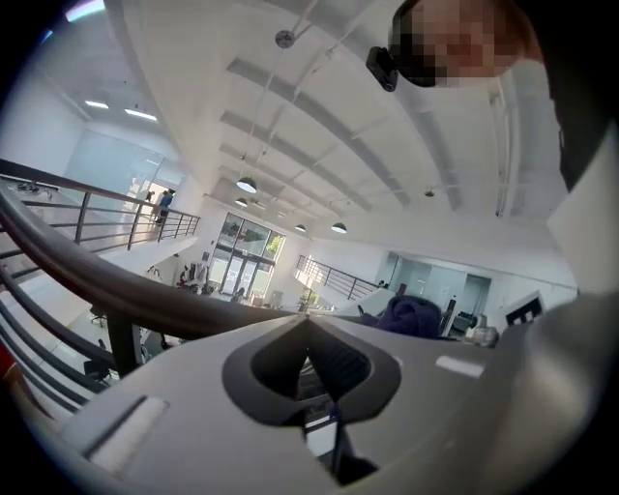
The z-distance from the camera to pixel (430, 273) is 3.38 m.
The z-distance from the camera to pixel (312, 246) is 5.81 m.
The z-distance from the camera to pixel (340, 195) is 3.85 m.
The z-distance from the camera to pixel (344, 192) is 3.45 m.
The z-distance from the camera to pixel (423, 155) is 1.66 m.
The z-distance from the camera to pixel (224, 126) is 2.31 m.
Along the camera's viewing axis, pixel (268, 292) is 5.65 m out.
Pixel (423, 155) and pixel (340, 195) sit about 2.34 m from each other.
